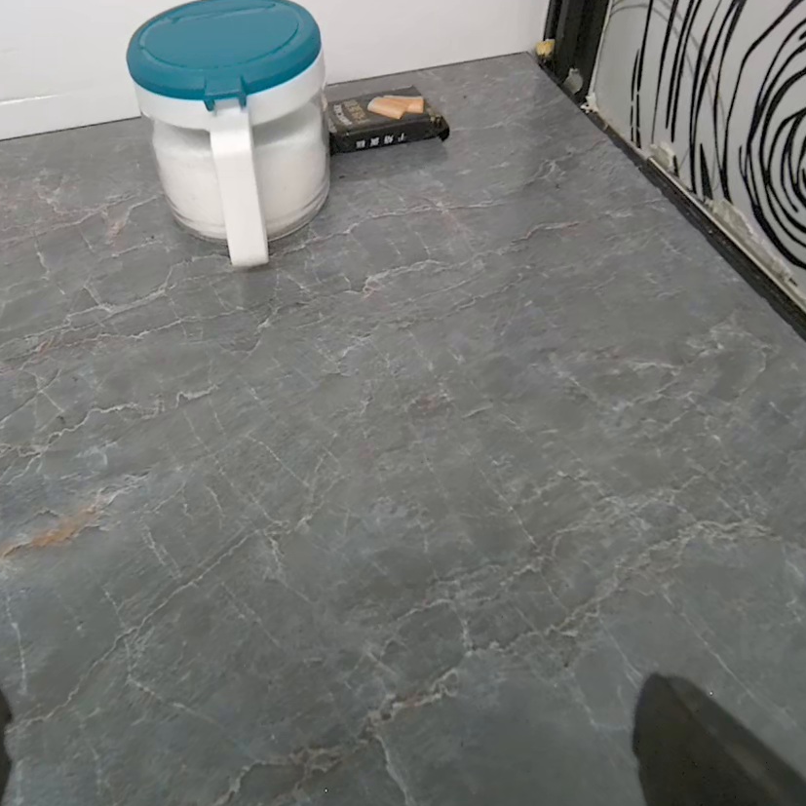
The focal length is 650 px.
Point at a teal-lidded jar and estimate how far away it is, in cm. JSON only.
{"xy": [227, 130], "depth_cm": 25.1}
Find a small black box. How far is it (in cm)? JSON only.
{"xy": [388, 120], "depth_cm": 36.3}
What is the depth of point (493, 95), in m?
0.399
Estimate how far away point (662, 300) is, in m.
0.273
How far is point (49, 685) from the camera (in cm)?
18.7
